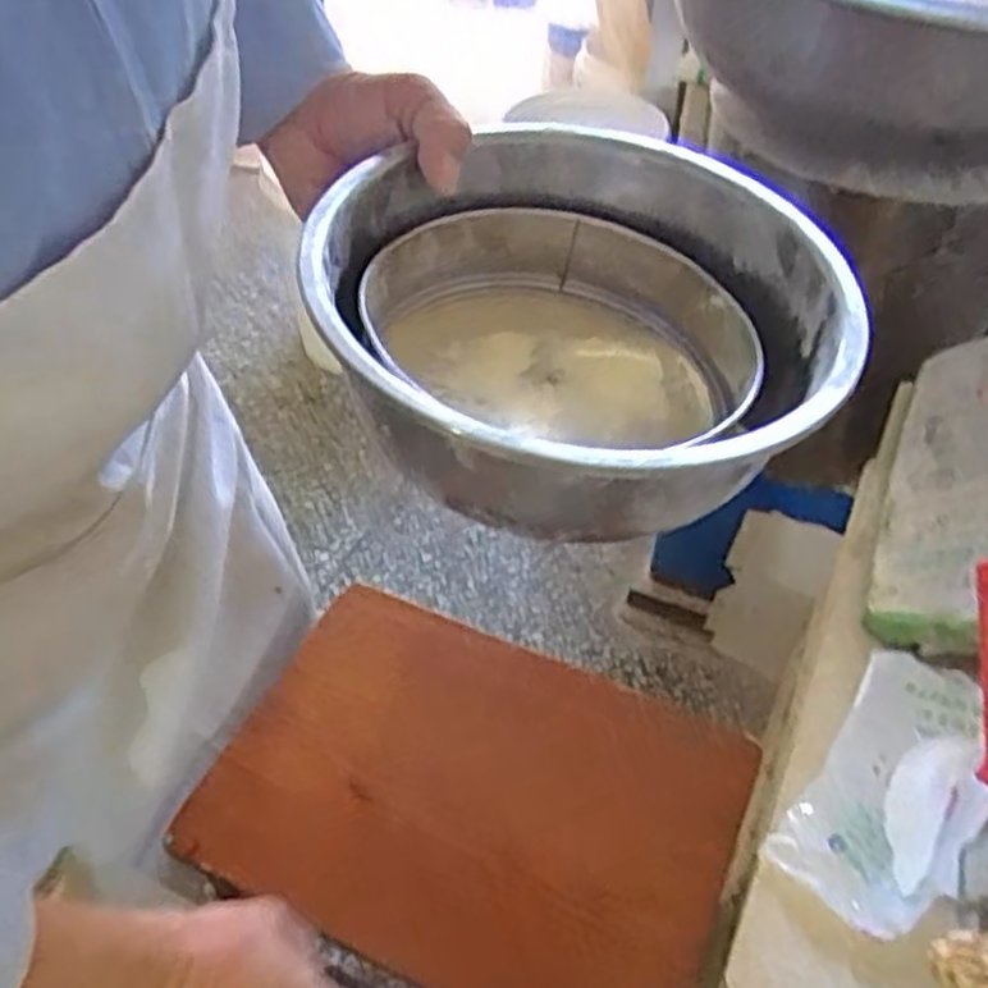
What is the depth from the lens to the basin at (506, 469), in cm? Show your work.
Opposite edges: (306, 317), (868, 317)
True size across the view ≈ 24.3 cm
Apparent size = 868 - 306 = 562 px
Focal length ≈ 930 px
Distance = focal length · true size / apparent size = 930 · 24.3 / 562 = 40.2 cm
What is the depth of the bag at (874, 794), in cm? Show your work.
Opposite edges: (972, 680), (836, 916)
True size across the view ≈ 15.5 cm
Apparent size = √((972 - 836)² + (916 - 680)²) = 272 px
Distance = focal length · true size / apparent size = 930 · 15.5 / 272 = 53.0 cm
